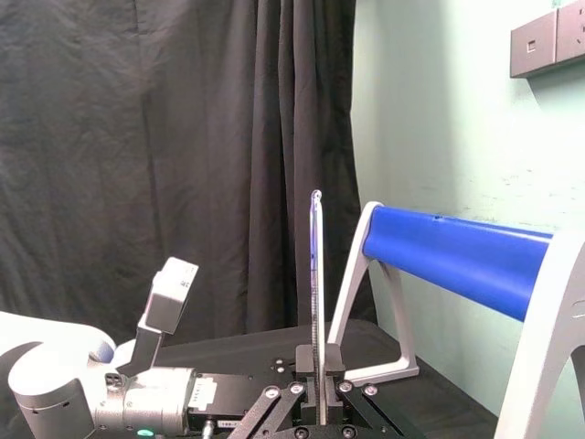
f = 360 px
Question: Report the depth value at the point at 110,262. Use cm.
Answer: The camera is 121 cm from the point at 110,262.

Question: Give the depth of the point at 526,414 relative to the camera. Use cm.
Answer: Depth: 25 cm.

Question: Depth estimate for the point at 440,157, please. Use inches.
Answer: 36 in or so.

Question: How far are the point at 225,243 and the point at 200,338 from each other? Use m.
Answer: It's about 0.34 m.

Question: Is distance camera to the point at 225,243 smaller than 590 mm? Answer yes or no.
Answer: No

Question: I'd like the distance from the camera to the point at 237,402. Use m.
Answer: 0.32 m or so.

